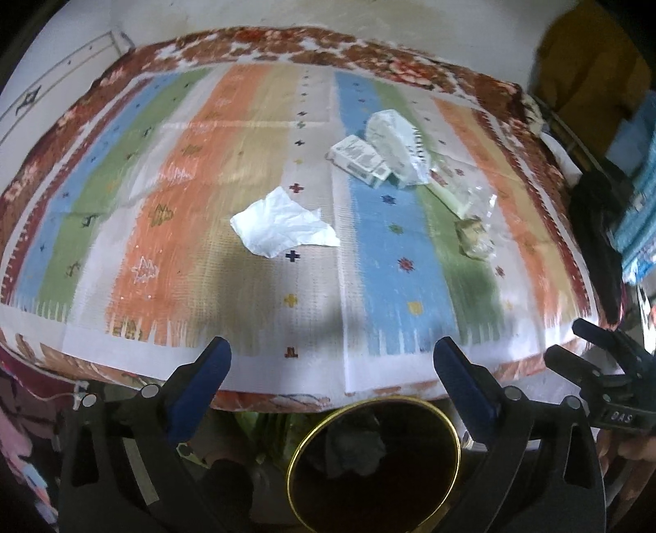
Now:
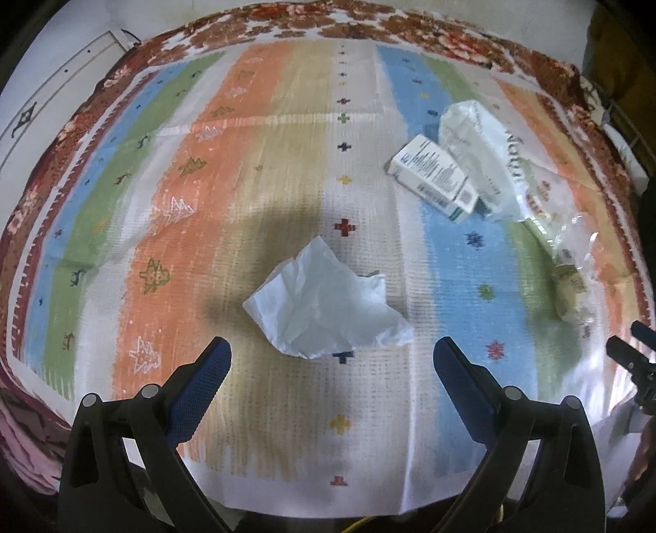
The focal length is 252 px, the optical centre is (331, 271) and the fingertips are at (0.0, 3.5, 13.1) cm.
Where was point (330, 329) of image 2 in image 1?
[284, 238]
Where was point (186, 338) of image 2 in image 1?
[182, 253]
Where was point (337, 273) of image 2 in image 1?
[291, 206]
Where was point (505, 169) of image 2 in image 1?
[405, 148]
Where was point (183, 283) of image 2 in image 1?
[183, 219]
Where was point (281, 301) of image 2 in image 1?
[253, 221]
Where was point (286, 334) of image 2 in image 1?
[256, 241]
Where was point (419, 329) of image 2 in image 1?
[344, 244]
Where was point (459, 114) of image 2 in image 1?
[378, 118]
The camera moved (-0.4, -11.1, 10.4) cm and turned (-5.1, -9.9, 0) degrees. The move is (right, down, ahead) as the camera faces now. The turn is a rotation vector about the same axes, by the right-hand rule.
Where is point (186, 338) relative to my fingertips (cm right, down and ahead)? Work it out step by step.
In image 1: (182, 253)
Lens distortion: too large to triangulate
Estimated depth ≈ 19.3 cm
Right of the camera ≈ -13.0 cm
Down from the camera ≈ 6.0 cm
Offset = (right, down, depth) − fingertips = (-13.0, 6.0, 19.3) − (0.0, 3.5, 13.1) = (-13.0, 2.5, 6.2) cm
Between the fingers? no
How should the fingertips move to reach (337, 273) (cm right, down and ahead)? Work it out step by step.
In image 1: (291, 206)
Lens distortion: small
Corrected for the turn = (291, 206) rotated by (5.1, 9.9, 0) degrees = (334, 182)
Shift in y = 182 − 273 = -91 px
Pixels from centre = 182 − 271 = -89 px
Depth = (focal length × move down − pixels from centre × move ahead) ÷ shift = (252 × (-11.1) − (-89) × 10.4) ÷ (-91) = (-2797.2 − (-925.6)) ÷ (-91) = -1871.6 ÷ (-91) = 20.6 cm
Right of the camera = (x − centre x) × depth ÷ focal length = (337 − 331) × 20.6 ÷ 252 = 0.5 cm
Down from the camera = (y − centre y) × depth ÷ focal length = (273 − 271) × 20.6 ÷ 252 = 0.2 cm
Offset = (right, down, depth) − fingertips = (0.5, 0.2, 20.6) − (0.0, 3.5, 13.1) = (0.5, -3.3, 7.5) cm
Between the fingers? no
